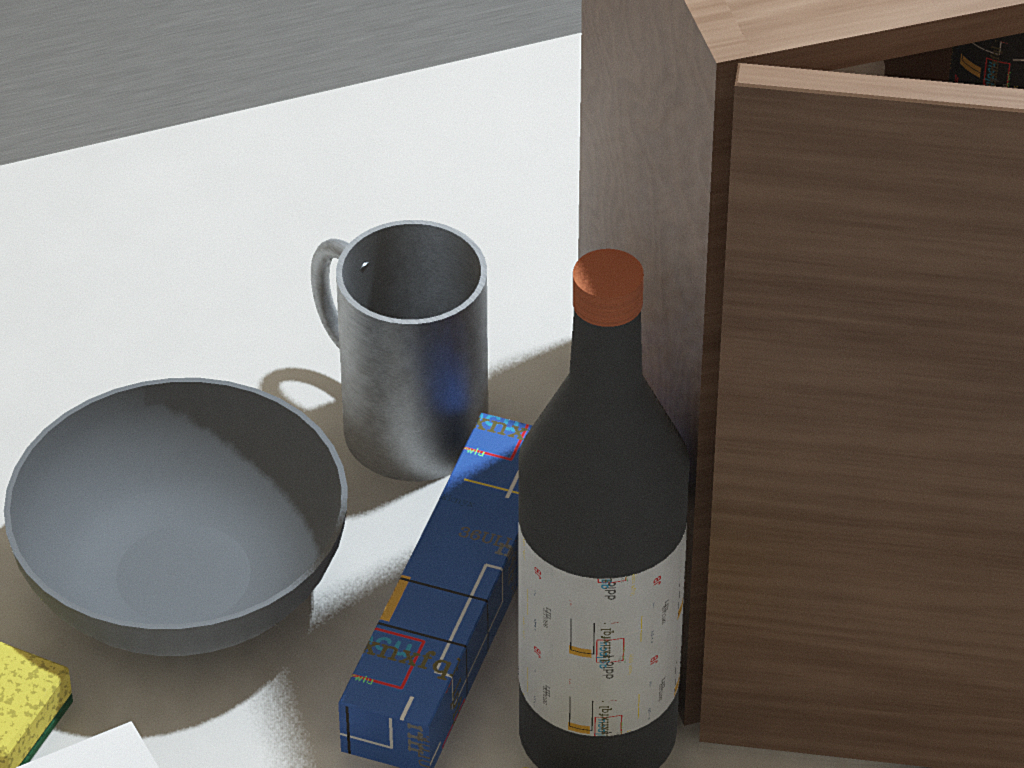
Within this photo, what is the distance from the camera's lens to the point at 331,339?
1.904 meters

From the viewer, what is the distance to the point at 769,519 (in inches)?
64.20

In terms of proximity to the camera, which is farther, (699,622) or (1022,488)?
(699,622)

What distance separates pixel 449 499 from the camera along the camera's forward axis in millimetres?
1811

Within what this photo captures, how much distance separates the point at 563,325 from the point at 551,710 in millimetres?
310

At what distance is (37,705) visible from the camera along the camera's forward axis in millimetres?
1735

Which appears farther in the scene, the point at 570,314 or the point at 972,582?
the point at 570,314

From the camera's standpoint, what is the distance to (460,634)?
1.749 meters

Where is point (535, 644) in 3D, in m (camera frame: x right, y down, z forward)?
(0.011, 0.119, 1.679)

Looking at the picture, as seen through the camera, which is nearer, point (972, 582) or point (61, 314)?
point (972, 582)

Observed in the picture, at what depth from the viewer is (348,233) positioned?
2.002 m

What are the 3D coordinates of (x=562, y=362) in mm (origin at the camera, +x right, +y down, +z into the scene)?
(27, -11, 1932)

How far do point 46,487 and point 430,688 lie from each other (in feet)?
0.769

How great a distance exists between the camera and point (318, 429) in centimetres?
181.6

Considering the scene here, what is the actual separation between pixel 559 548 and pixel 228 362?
36.7 centimetres

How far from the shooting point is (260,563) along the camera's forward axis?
182.6cm

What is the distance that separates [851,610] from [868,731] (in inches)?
3.36
